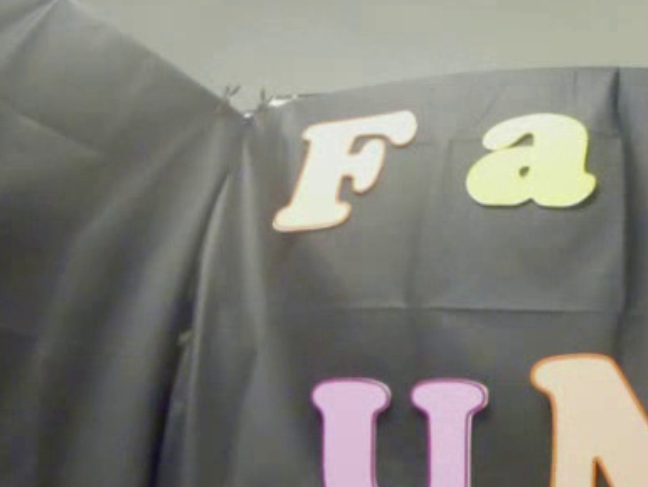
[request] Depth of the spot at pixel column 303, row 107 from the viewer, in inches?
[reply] Approximately 54.0 in.
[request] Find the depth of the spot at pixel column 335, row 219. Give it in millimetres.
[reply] The camera is 1098 mm from the spot at pixel column 335, row 219.
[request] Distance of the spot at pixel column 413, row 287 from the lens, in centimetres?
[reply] It's roughly 92.7 cm from the lens.
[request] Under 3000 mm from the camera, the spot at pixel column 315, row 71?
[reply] yep
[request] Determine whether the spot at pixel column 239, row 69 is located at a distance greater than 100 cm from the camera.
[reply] yep
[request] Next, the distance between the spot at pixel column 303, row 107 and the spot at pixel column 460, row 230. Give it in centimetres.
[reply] I'd say 64.1 cm.
